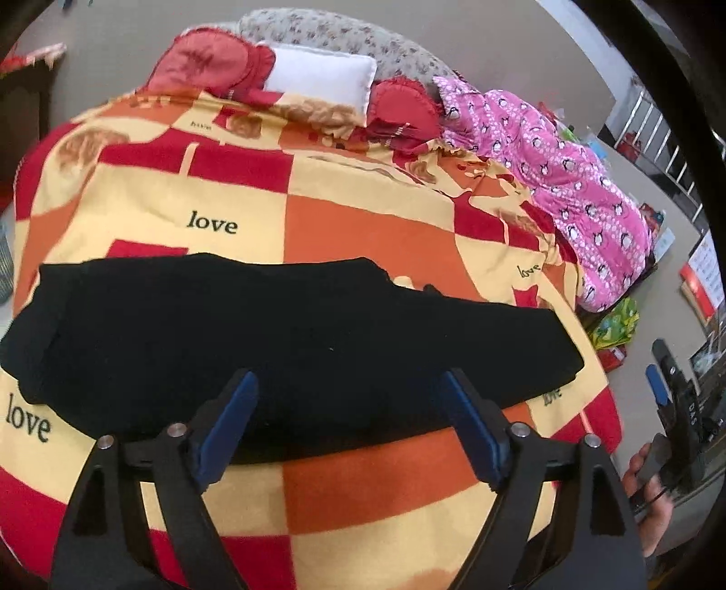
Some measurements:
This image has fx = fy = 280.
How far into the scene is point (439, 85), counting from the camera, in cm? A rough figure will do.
74cm
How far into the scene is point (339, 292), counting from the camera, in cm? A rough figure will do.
22cm
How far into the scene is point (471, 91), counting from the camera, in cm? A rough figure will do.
82cm
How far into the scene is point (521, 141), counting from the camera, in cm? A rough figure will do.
90cm
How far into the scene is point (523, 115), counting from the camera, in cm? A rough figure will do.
89cm
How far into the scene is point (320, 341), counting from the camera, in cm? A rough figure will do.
19cm
